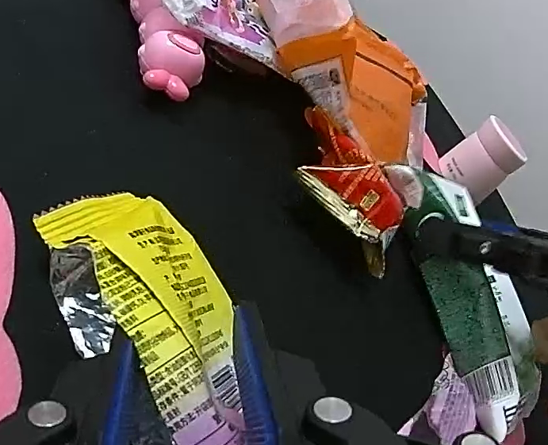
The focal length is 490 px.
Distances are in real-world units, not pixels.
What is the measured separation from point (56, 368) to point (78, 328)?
1.5 centimetres

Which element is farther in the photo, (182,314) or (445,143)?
(445,143)

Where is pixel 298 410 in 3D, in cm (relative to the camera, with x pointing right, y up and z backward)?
(0.5, -3.4, -8.4)

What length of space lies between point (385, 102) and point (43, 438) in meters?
0.261

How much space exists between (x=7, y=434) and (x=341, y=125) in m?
0.209

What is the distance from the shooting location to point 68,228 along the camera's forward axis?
0.419 ft

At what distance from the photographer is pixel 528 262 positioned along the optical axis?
0.198 metres

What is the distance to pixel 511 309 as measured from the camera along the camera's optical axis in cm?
23.9

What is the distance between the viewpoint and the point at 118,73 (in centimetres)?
20.6

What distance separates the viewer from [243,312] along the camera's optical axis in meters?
0.114

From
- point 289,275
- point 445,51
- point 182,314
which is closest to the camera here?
point 182,314

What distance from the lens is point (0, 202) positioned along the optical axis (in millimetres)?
134

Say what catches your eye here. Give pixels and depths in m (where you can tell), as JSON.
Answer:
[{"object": "red wrapper", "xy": [355, 191], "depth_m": 0.221}, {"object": "pink toy", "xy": [149, 17], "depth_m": 0.216}, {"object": "clear-and-pink packet", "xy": [205, 9]}]

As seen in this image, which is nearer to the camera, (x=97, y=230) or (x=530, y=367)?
(x=97, y=230)

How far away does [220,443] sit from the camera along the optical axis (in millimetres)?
117

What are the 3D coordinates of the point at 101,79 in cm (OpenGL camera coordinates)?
(-7.4, 6.3, -19.7)

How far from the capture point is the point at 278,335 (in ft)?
0.592

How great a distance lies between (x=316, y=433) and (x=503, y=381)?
182 mm
